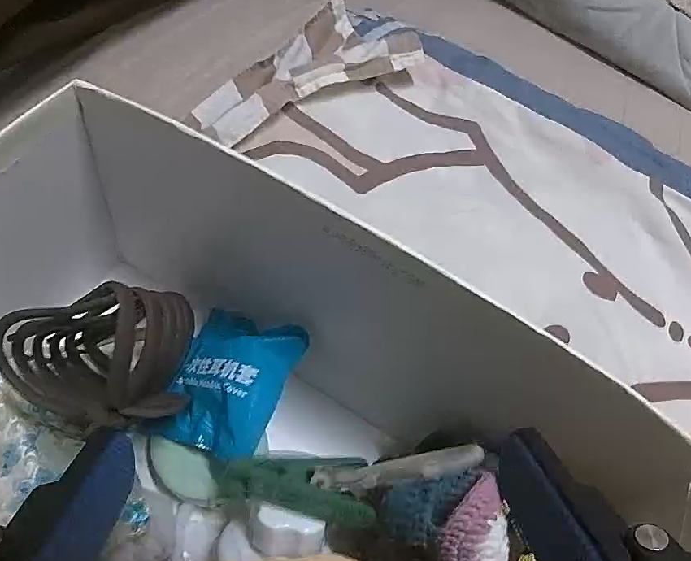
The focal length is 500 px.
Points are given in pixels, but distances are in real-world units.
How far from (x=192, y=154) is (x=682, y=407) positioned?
0.937ft

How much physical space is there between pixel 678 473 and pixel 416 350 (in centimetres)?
9.9

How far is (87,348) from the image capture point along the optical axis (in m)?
0.152

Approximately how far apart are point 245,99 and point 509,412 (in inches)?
9.36

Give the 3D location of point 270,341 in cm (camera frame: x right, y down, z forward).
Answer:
(-2.9, 2.3, 18.9)

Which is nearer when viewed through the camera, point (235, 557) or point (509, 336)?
point (509, 336)

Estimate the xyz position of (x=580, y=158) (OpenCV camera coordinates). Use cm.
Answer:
(16.7, -8.7, 32.0)

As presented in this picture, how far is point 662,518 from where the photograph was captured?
12.9 centimetres

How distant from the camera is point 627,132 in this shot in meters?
0.354

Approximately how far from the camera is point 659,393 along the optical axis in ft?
0.803

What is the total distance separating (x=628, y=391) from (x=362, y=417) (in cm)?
11.5

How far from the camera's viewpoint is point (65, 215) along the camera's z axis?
7.41 inches

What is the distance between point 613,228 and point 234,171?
259 mm

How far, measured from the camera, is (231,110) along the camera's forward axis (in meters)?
0.287

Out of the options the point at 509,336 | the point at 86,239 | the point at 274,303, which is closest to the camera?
the point at 509,336

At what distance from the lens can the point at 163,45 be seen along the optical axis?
382 mm

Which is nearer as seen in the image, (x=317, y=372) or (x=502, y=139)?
(x=317, y=372)

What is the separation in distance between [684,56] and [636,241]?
0.344 m

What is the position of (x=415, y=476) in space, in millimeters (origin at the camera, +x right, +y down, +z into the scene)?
(24, 64, 156)

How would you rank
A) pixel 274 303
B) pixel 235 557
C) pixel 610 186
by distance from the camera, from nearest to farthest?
pixel 235 557, pixel 274 303, pixel 610 186

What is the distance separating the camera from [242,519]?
16.8cm

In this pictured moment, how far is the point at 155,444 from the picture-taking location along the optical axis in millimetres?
186

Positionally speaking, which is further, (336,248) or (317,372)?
(317,372)
